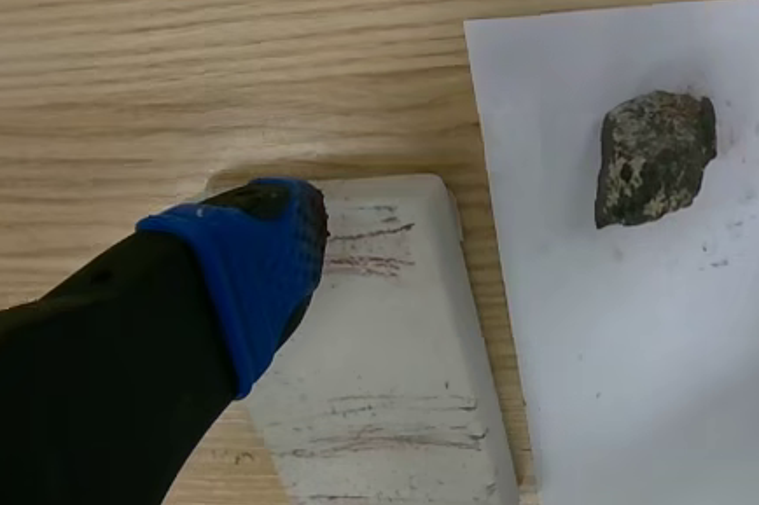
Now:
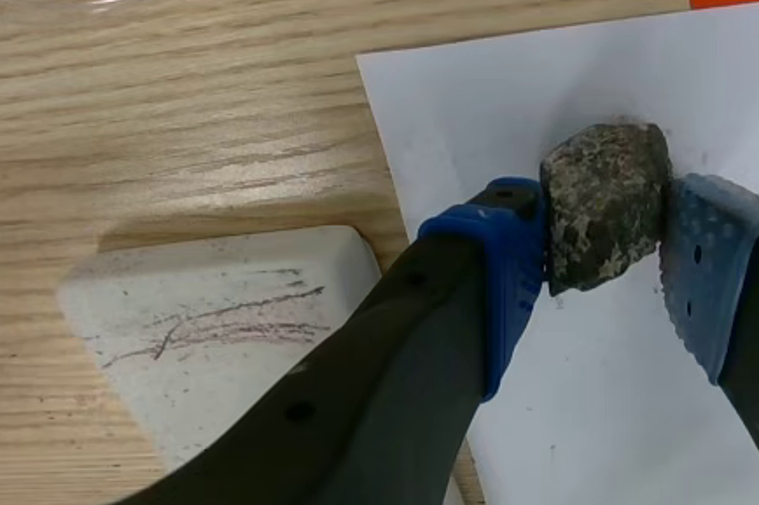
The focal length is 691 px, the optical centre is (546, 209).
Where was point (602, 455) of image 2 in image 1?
[641, 405]
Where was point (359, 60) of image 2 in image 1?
[466, 26]
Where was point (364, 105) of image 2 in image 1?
[463, 67]
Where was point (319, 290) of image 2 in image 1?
[408, 227]
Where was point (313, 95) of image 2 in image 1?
[418, 56]
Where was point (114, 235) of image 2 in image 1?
[224, 174]
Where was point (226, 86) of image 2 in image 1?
[342, 45]
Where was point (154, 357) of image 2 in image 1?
hidden
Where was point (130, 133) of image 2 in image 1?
[252, 83]
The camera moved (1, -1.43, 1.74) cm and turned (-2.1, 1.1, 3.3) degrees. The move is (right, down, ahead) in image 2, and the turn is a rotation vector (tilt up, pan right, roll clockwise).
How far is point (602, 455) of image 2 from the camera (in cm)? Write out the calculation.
Match in image 1: (641, 405)
Lens distortion: small
Without the rotation = (641, 405) rotated by (2.1, -1.1, -3.3) degrees = (637, 372)
Disparity in y = 372 - 455 = -83 px
Pixels from centre = 372 - 209 = 163 px
Depth = (focal length · move down - pixels from centre · move ahead) / disparity = (691 · (-1.43) - 163 · 1.74) / (-83) = (-988.13 - 283.62) / (-83) = -1271.75 / (-83) = 15.3 cm
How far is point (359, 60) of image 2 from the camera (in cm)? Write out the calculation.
Match in image 1: (466, 26)
Lens distortion: small
Without the rotation = (466, 26) rotated by (2.1, -1.1, -3.3) degrees = (440, 4)
Disparity in x = 440 - 359 = 81 px
Pixels from centre = 440 - 546 = -106 px
Depth = (focal length · move right - pixels from centre · move ahead) / disparity = (691 · 1 - (-106) · 1.74) / 81 = (691 - (-184.44)) / 81 = 875.44 / 81 = 10.8 cm
